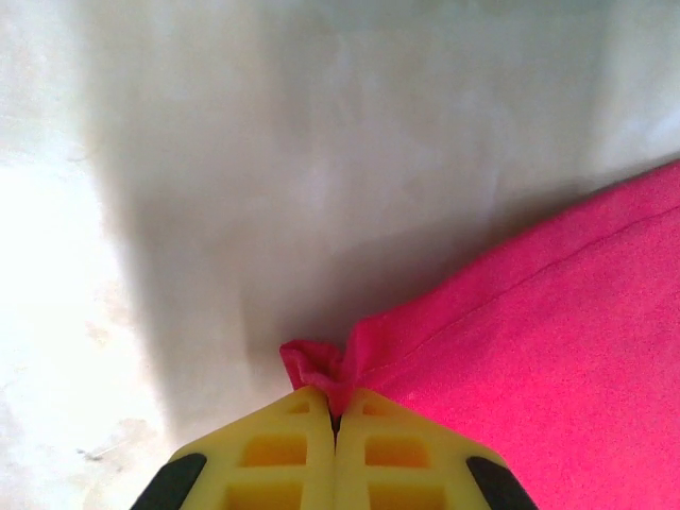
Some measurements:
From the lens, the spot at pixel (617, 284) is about 11.2 cm away.
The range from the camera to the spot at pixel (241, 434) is 7.1 cm.
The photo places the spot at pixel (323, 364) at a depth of 9.5 cm.
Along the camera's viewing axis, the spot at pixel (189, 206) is 8.2 cm out.
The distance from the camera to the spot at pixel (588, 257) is 10.6 cm.
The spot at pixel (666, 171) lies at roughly 10.9 cm from the camera.
